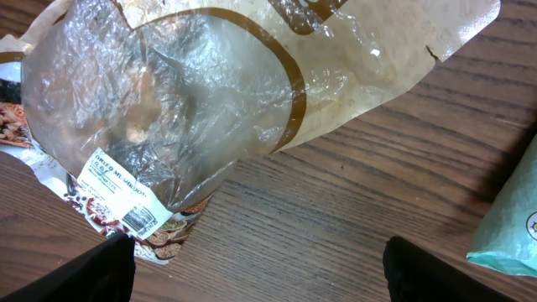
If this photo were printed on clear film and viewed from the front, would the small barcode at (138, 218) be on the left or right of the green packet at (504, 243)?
Left
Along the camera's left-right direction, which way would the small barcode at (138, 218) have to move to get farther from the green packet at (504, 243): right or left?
Left
